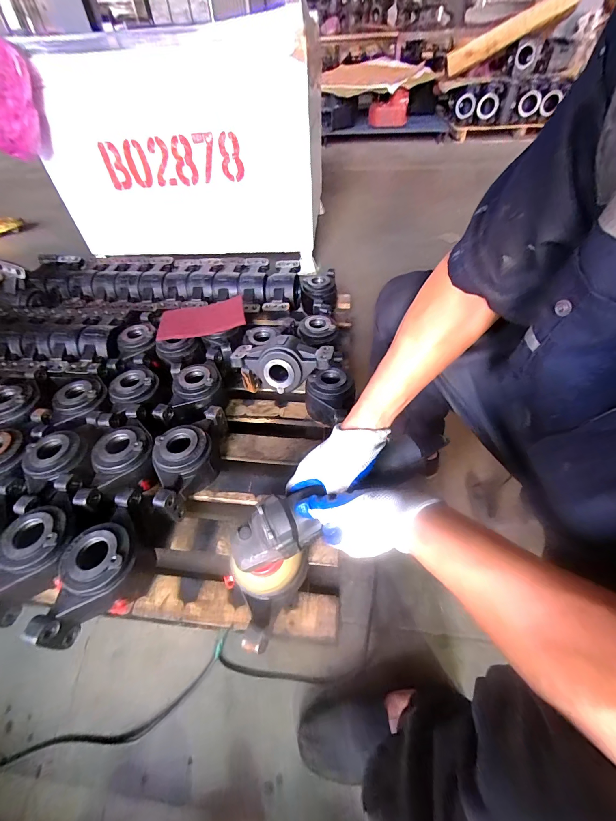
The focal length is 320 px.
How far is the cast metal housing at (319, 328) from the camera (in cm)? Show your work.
Edges: (297, 330), (337, 330)
True size ~ 10.9 cm
Size in the image = 337 - 297 = 40 px
Depth = focal length * true size / size in the image = 320 * 10.9 / 40 = 87.2 cm
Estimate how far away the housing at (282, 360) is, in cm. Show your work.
Edges: (242, 376), (334, 349)
True size ~ 22.3 cm
Size in the image = sqrt((334 - 242)**2 + (376 - 349)**2) = 96 px
Depth = focal length * true size / size in the image = 320 * 22.3 / 96 = 74.3 cm
